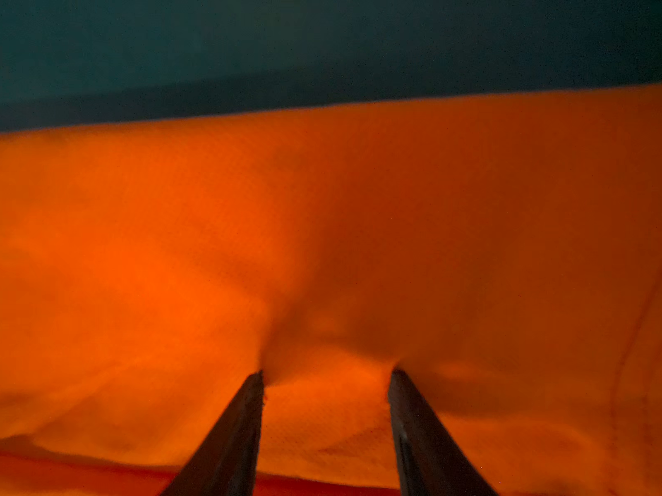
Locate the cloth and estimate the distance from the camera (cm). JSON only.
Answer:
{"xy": [310, 215], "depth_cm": 7.9}

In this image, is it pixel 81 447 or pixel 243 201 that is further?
pixel 81 447

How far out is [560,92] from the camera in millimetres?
65

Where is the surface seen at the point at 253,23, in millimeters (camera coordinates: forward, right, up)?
(66, -19, 52)

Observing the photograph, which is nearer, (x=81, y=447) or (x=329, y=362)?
(x=329, y=362)

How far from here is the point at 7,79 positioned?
0.252 ft

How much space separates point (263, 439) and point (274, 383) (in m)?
0.03

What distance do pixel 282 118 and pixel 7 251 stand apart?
0.10 m

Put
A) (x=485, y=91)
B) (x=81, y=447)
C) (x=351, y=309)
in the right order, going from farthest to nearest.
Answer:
(x=81, y=447)
(x=351, y=309)
(x=485, y=91)

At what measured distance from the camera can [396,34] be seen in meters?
0.06

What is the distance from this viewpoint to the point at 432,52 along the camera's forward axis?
0.06 m

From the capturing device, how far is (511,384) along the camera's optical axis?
8.9cm

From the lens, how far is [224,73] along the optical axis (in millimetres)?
71

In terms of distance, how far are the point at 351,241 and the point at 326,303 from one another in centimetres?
2.0

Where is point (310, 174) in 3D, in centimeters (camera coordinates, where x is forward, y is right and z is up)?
(7.6, -0.6, 1.9)

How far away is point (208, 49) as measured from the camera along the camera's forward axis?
6.9cm

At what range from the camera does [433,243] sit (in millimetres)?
80

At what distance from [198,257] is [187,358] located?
0.127 ft
